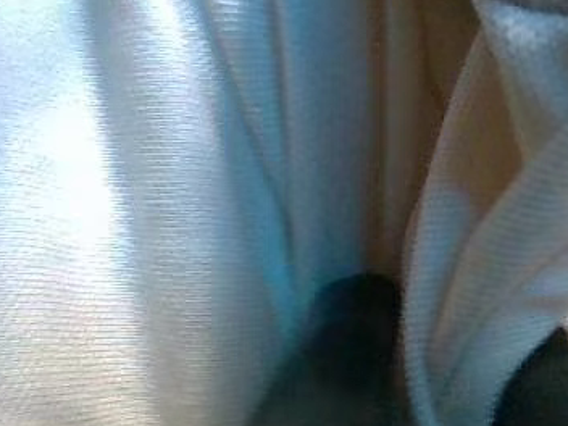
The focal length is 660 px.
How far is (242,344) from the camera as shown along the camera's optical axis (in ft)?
0.263

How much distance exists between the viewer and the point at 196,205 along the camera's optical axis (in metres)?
0.080

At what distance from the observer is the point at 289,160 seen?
8.4cm

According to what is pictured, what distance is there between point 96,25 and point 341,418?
0.053 m

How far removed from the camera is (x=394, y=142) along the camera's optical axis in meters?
0.086

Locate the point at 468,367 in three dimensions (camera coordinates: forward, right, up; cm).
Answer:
(6.2, 1.8, -1.5)

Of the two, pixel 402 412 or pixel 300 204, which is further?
pixel 300 204

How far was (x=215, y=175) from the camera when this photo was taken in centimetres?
8.0

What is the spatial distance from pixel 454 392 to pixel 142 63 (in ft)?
0.165

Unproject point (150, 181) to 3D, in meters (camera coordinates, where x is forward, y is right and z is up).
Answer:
(0.079, -0.015, 0.004)

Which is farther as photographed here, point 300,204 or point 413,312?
point 300,204

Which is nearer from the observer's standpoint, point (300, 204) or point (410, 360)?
point (410, 360)

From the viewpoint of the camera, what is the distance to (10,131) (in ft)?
0.255

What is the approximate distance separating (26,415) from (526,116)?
57 mm

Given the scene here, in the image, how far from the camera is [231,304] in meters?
0.081

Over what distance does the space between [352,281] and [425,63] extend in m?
0.030

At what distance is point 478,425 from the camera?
6.2 centimetres

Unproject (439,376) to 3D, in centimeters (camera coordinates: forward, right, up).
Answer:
(6.3, 1.5, -1.6)

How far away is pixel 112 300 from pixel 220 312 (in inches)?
0.48

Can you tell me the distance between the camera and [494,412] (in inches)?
2.42

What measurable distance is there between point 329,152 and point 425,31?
0.064 feet
